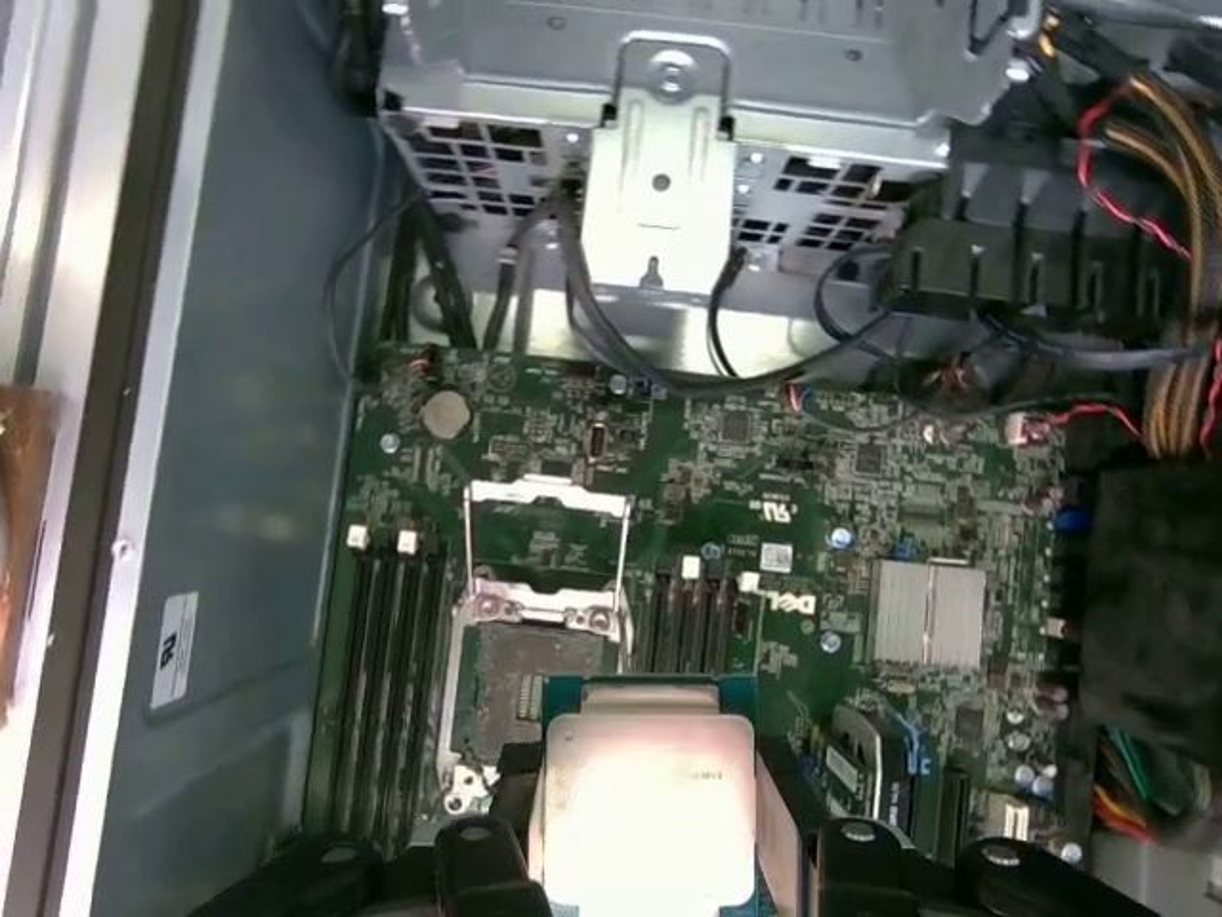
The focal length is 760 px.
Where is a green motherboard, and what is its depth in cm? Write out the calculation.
Position in the image: (867, 572)
Edge pixels: (331, 592), (1043, 649)
Span in the image = √((1043 − 331)² + (649 − 592)²) = 714 px
Physical span ≈ 30.1 cm
Distance = focal length × physical span ÷ span in the image = 760 × 30.1 ÷ 714 = 32.0 cm
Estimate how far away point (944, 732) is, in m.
0.31
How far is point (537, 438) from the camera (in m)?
0.32
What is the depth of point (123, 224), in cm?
17.6
